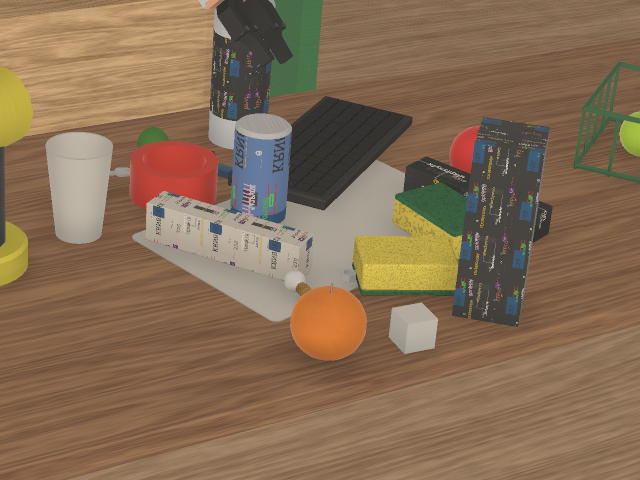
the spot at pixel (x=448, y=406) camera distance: 10.4 ft
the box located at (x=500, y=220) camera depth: 5.7 ft
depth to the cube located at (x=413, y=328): 5.6 ft
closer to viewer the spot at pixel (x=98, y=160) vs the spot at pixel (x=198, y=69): the spot at pixel (x=98, y=160)
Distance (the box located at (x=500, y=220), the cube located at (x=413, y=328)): 0.5 ft
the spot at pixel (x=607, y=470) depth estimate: 9.9 ft
